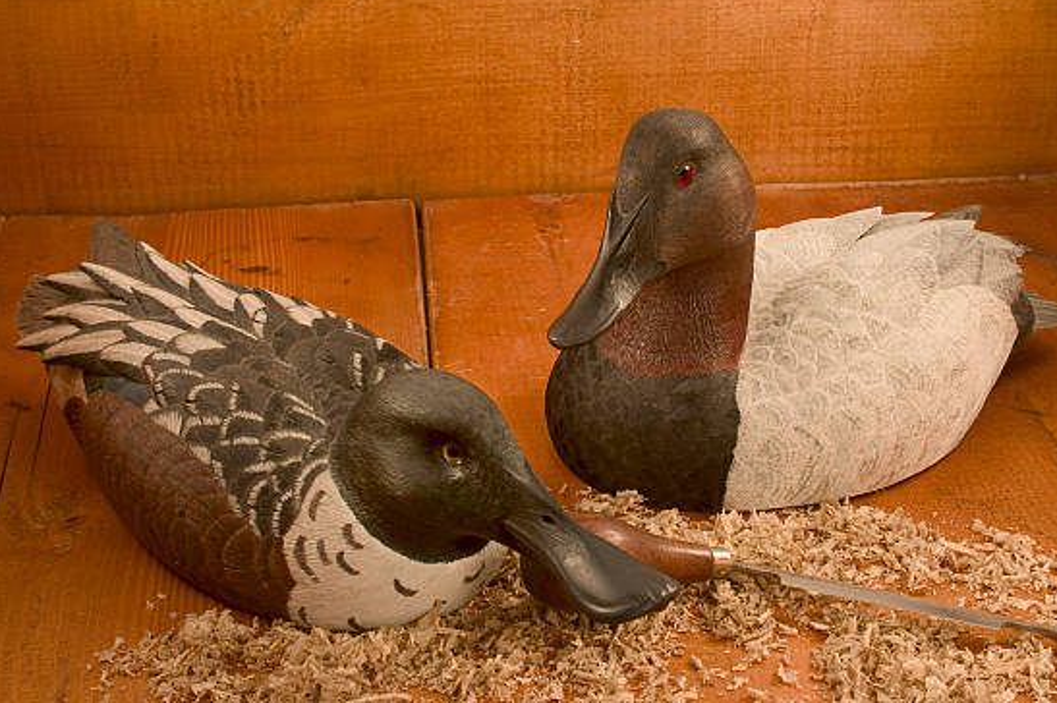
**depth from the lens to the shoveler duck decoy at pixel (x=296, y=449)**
about 98.4 centimetres

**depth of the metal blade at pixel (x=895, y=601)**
about 100.7 centimetres

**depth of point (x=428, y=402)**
about 94.3 centimetres

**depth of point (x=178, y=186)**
about 144.3 centimetres

